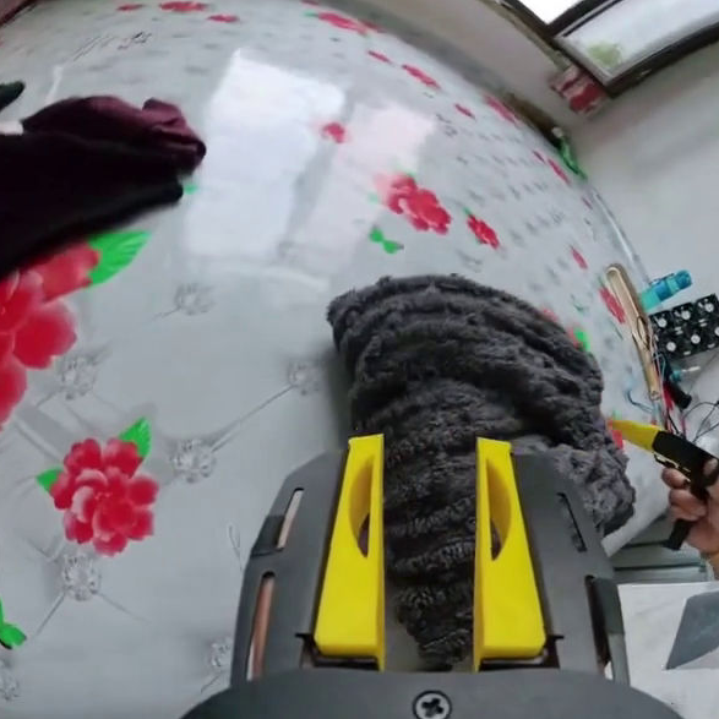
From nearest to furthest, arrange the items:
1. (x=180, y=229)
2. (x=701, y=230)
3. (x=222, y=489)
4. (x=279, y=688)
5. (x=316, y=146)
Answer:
(x=279, y=688), (x=222, y=489), (x=180, y=229), (x=316, y=146), (x=701, y=230)

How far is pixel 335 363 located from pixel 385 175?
401 mm

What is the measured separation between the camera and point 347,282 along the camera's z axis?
40.5 centimetres

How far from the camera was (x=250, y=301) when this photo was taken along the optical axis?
1.092 ft

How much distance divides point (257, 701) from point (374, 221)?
0.517 m

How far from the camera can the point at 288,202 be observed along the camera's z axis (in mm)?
426

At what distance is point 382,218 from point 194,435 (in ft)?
1.284

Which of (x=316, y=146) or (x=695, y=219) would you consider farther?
(x=695, y=219)

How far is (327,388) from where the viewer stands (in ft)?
1.065

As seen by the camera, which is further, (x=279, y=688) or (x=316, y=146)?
(x=316, y=146)

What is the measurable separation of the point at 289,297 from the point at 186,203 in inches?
6.76

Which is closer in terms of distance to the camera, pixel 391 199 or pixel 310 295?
pixel 310 295

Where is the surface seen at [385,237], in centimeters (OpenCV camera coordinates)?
(3.0, -17.3, 48.3)

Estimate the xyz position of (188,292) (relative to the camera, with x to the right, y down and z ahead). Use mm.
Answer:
(-160, -67, 312)

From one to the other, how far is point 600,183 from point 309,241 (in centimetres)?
217.3

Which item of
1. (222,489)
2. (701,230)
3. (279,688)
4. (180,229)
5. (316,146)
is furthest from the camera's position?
(701,230)

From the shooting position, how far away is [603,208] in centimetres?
163.6

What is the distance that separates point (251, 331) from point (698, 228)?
204.6 cm

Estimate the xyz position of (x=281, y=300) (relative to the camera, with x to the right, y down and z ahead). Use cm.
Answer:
(-7.9, -6.0, 35.0)

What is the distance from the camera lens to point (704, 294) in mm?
1116

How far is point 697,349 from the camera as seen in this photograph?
1.067 meters

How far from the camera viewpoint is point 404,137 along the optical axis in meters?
0.699

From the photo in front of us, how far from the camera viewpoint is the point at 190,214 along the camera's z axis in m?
0.356
